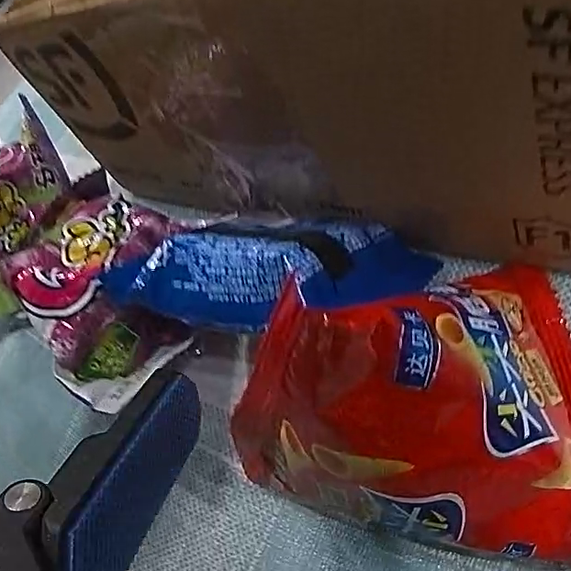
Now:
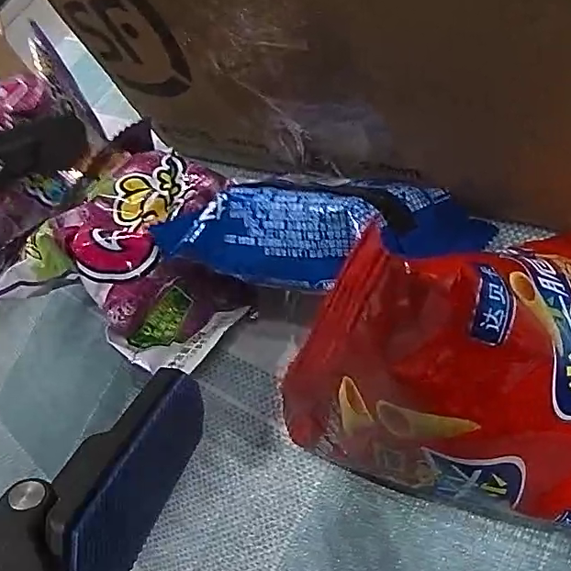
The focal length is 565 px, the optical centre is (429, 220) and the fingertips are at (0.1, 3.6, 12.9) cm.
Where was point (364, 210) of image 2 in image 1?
[300, 255]
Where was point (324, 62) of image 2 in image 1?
[260, 107]
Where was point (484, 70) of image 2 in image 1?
[411, 112]
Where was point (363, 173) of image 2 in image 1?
[307, 213]
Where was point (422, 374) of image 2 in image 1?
[350, 419]
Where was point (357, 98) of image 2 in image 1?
[294, 141]
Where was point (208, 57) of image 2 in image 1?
[151, 103]
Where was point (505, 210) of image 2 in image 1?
[448, 245]
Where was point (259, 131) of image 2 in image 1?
[205, 173]
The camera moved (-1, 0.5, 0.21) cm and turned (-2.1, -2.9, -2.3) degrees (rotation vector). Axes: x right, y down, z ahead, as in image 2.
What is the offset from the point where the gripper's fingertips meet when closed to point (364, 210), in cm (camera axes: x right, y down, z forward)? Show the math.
Same point in image 1: (300, 255)
Lens distortion: small
With the camera's turn undone = (300, 255) rotated by (2.1, 2.9, 2.3) degrees = (329, 229)
Disparity in x = 329 - 364 = -35 px
Pixels from centre = 329 - 429 = -100 px
Depth = (focal length * move right - pixels from centre * move ahead) / disparity = (565 * (-1) - (-100) * 0.21) / (-35) = (-565 - (-21)) / (-35) = -544 / (-35) = 15.5 cm
Right of the camera = (x - centre x) * depth / focal length = (364 - 429) * 15.5 / 565 = -1.8 cm
Down from the camera = (y - centre y) * depth / focal length = (210 - 220) * 15.5 / 565 = -0.3 cm
From the fingertips = (right, down, depth) - fingertips = (-1.8, -0.3, 15.5) - (0.1, 3.6, 12.9) = (-1.9, -3.9, 2.6) cm
Between the fingers? no
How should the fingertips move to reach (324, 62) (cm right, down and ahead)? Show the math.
Same point in image 1: (260, 107)
Lens distortion: too large to triangulate
Depth by eye ≈ 15.4 cm
Right of the camera ≈ -3.0 cm
Down from the camera ≈ -4.5 cm
From the fingertips = (right, down, depth) - fingertips = (-3.0, -4.5, 15.4) - (0.1, 3.6, 12.9) = (-3.1, -8.1, 2.5) cm
Between the fingers? no
